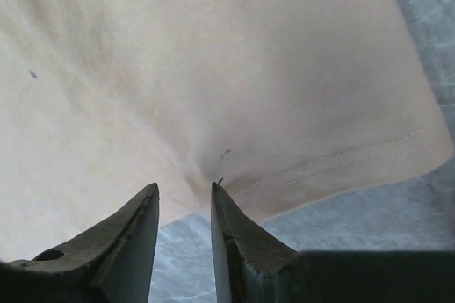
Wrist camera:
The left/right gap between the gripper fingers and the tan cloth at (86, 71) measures 0.05 metres to the left.
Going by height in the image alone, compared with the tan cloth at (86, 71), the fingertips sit lower.
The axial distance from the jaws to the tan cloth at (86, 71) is 0.05 metres.
